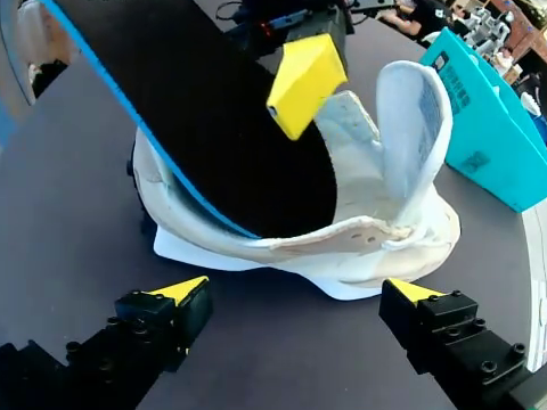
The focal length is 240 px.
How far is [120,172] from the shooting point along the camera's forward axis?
0.197 m

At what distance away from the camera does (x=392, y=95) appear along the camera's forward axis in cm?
11.6

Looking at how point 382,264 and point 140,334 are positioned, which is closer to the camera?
point 140,334

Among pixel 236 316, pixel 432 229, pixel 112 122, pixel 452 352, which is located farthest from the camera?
pixel 112 122

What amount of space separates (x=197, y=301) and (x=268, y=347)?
10.2 cm

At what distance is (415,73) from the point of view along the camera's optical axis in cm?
9.1

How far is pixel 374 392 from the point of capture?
0.160 meters

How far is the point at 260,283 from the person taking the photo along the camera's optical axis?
188 mm

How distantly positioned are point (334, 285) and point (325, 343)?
55mm

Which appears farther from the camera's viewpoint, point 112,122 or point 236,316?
point 112,122

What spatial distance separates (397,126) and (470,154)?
0.884ft

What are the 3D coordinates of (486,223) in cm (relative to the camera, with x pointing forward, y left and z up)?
(28.3, -35.1, -3.7)

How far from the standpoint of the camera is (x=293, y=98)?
0.296ft

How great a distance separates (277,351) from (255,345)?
0.018 meters

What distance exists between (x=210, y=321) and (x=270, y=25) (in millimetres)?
215

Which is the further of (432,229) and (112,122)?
(112,122)

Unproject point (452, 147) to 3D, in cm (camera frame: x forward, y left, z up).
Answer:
(30.4, -29.2, 9.3)

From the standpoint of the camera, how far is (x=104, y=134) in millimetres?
207

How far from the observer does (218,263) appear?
0.170m

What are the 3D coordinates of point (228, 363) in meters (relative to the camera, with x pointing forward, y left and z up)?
(0.155, 0.038, -0.123)

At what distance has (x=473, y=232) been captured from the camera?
26.7 cm

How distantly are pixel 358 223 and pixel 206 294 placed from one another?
3.13 inches

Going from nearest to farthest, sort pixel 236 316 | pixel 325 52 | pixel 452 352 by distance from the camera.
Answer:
pixel 452 352, pixel 325 52, pixel 236 316
